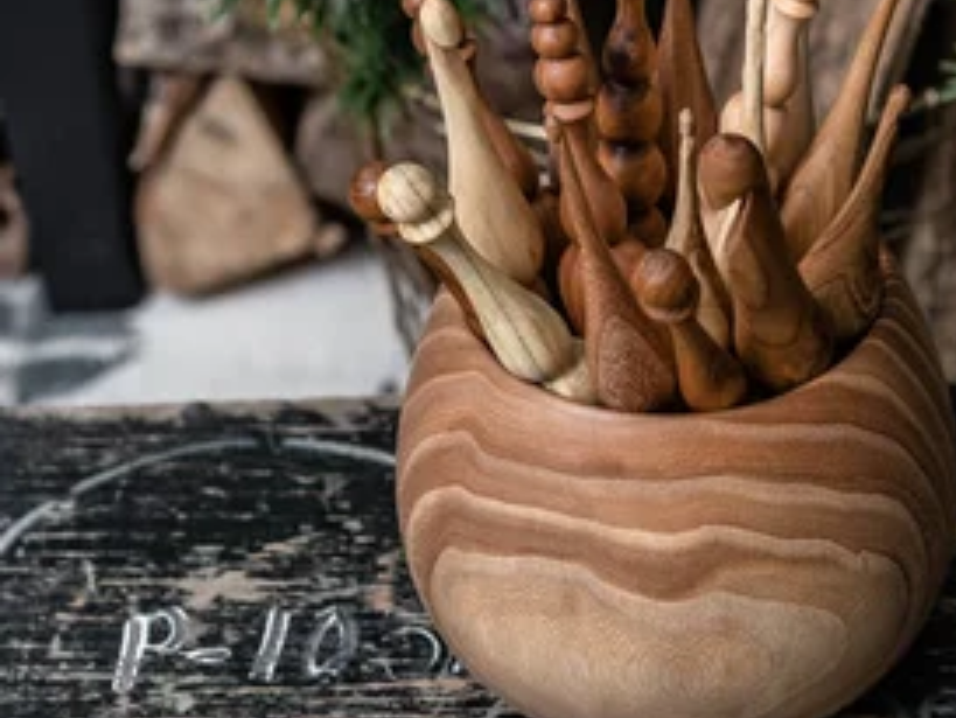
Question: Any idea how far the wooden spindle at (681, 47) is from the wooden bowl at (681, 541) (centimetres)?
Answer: ~15.3 cm

